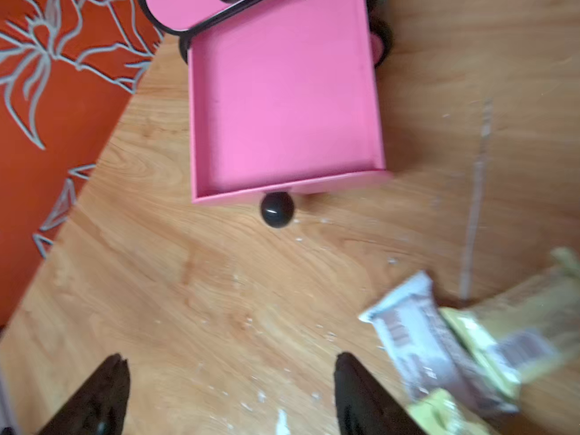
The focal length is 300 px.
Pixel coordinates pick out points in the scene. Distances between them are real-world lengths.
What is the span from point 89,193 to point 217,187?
0.375 metres

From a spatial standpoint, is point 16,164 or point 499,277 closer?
point 499,277

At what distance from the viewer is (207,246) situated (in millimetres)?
340

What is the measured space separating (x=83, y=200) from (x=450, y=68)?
21.97 inches

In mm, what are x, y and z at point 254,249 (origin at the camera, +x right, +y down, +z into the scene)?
(-39, 31, 310)

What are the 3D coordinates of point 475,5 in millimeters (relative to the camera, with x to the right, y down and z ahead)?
(159, -176, 295)

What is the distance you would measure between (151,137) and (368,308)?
0.385 metres

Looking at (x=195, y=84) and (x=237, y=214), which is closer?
(x=195, y=84)

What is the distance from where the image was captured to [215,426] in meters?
0.283

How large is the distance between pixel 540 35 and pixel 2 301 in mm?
813

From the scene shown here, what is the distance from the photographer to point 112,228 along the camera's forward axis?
1.403ft

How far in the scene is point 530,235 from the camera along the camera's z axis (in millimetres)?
241

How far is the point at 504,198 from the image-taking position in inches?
9.95

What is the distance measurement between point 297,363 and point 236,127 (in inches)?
7.66

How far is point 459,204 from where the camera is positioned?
0.262 meters

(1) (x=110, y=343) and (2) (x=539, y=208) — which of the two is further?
(1) (x=110, y=343)

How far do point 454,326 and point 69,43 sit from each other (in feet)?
2.137

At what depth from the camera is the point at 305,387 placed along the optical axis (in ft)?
0.836

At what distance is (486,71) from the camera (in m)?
0.279

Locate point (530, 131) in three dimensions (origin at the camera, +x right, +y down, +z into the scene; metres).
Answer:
(0.172, -0.060, 0.258)

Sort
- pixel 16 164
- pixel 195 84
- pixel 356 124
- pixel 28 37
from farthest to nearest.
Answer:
pixel 16 164, pixel 28 37, pixel 195 84, pixel 356 124

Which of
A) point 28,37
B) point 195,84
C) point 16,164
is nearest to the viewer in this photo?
point 195,84

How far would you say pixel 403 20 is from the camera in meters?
0.311
